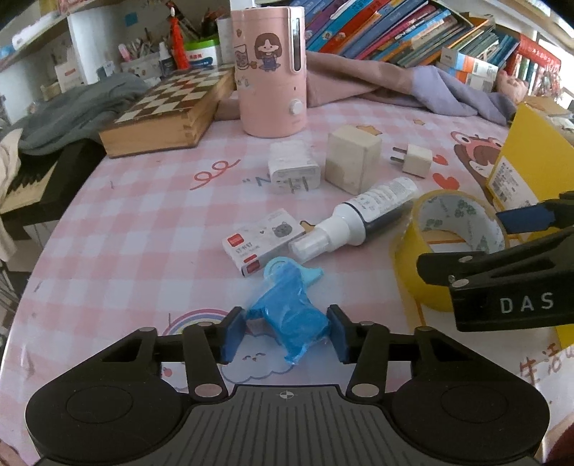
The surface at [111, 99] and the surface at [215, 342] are 444 millimetres apart.
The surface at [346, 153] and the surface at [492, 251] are 146 millimetres apart.
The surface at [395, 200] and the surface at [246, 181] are 141 millimetres apart.
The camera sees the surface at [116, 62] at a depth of 469 millimetres.
